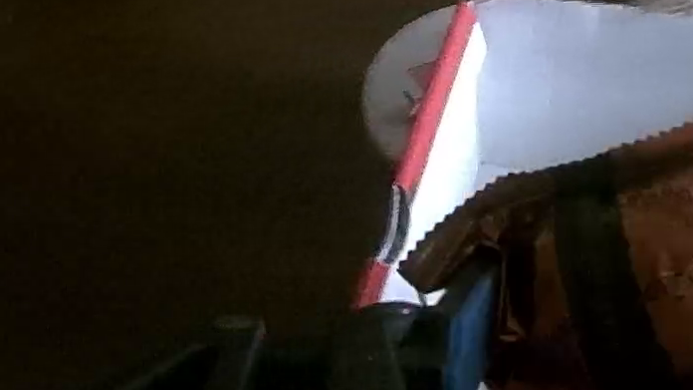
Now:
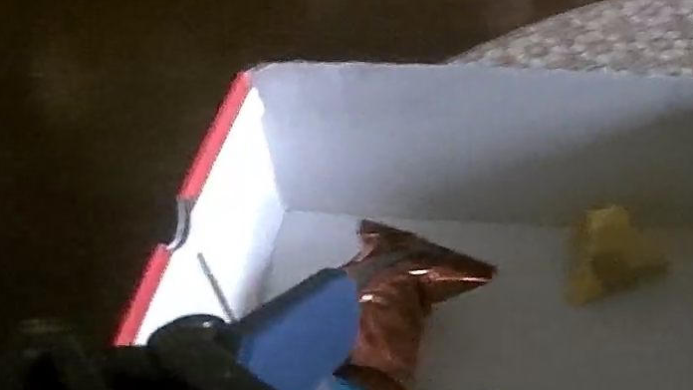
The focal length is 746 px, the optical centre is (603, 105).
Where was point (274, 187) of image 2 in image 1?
[475, 135]
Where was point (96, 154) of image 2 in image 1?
[191, 22]
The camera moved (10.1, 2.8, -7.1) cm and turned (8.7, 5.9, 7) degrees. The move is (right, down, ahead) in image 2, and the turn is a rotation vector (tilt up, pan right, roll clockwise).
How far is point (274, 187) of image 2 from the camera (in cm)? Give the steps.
Match in image 1: (475, 135)
Lens distortion: too large to triangulate
Estimated depth: about 40.1 cm
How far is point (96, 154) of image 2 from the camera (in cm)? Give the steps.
Match in image 1: (191, 22)
Lens distortion: too large to triangulate
Estimated depth: about 107.6 cm
